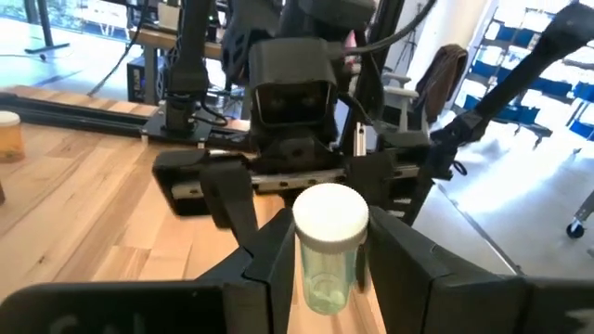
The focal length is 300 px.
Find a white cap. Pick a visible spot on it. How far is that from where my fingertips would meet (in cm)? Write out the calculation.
Where the fingertips would meet: pixel (328, 222), depth ≈ 11.0 cm
White cap: pixel (330, 209), depth ≈ 10.0 cm
Ahead = object depth - fingertip depth = 10.0 - 11.0 = -1.0 cm
Right of the fingertips ≈ 0.0 cm
Down from the fingertips ≈ -0.6 cm
Total distance = √(ahead² + right² + down²) = √((-1.0)² + 0.0² + (-0.6)²) = 1.2 cm
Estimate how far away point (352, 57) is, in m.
0.18
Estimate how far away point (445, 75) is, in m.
2.13
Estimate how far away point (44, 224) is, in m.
0.36
